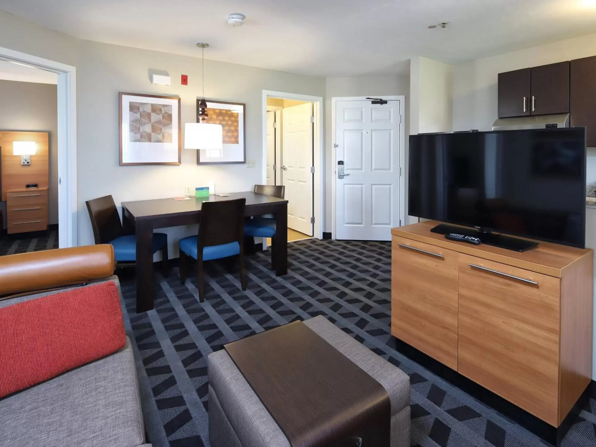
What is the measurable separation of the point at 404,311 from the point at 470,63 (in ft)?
12.1

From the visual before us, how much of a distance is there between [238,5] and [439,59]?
8.82 ft

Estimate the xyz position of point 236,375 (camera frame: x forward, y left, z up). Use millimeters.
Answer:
(1380, 230, -565)

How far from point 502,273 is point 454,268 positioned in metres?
0.25

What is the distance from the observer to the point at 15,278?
4.94ft

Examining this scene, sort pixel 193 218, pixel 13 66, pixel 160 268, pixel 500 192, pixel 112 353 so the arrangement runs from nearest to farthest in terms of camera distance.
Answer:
pixel 112 353 → pixel 500 192 → pixel 193 218 → pixel 160 268 → pixel 13 66

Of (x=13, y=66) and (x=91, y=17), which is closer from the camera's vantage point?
(x=91, y=17)

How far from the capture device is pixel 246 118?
4716mm

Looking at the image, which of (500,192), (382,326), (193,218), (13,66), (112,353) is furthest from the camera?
(13,66)

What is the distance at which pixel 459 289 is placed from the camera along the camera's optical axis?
74.5 inches

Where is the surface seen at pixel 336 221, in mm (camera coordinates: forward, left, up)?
(5550, -580, 34)

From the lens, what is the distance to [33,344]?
4.42ft

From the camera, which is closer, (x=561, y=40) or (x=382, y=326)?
(x=382, y=326)

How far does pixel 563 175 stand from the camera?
1635 mm

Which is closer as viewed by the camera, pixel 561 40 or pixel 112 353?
pixel 112 353

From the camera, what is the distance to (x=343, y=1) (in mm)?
2772

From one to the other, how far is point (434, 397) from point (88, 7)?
3625 mm

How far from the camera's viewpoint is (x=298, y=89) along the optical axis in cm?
514

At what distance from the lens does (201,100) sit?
4310mm

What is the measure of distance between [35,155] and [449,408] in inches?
265

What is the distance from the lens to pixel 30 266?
5.06 feet

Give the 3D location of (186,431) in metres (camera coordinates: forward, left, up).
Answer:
(1.72, 0.52, -0.97)

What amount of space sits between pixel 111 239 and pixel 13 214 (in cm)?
315
